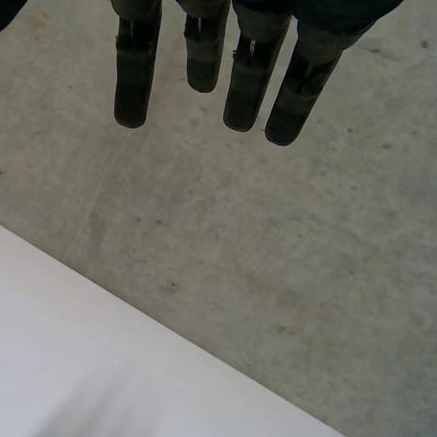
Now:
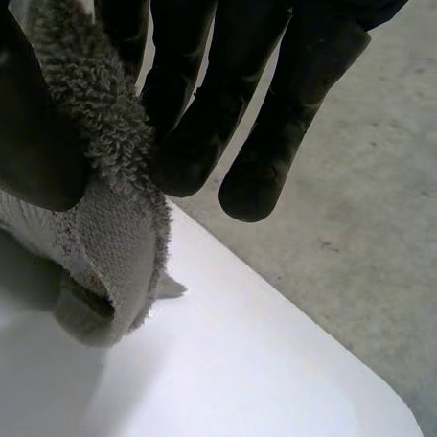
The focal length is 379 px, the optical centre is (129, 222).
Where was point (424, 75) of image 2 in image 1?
[327, 175]
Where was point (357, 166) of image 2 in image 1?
[293, 256]
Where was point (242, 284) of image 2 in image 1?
[217, 386]
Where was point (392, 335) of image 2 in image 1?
[358, 402]
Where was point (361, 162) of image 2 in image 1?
[295, 252]
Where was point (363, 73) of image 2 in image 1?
[279, 178]
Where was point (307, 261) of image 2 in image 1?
[269, 345]
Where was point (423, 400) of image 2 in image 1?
out of view
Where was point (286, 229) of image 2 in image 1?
[245, 320]
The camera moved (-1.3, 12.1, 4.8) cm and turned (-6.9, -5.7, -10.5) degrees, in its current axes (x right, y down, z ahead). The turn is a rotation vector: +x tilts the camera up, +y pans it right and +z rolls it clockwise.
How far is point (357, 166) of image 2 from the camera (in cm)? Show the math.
Same point in image 1: (293, 256)
Lens distortion: small
Without the rotation = (293, 256) rotated by (6.9, 5.7, 10.5) degrees = (333, 245)
Parallax in y = 245 − 166 = 79 px
Pixels from centre = 245 − 222 = 23 px
Depth = (focal length × move down − pixels from centre × move ahead) ÷ parallax = (379 × 12.1 − 23 × 4.8) ÷ 79 = (4585.9 − 110.4) ÷ 79 = 4475.5 ÷ 79 = 56.7 cm
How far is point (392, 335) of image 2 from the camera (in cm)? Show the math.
Same point in image 1: (358, 402)
Lens distortion: small
Without the rotation = (358, 402) rotated by (6.9, 5.7, 10.5) degrees = (364, 400)
Parallax in y = 400 − 335 = 65 px
Pixels from centre = 400 − 222 = 178 px
Depth = (focal length × move down − pixels from centre × move ahead) ÷ parallax = (379 × 12.1 − 178 × 4.8) ÷ 65 = (4585.9 − 854.4) ÷ 65 = 3731.5 ÷ 65 = 57.4 cm
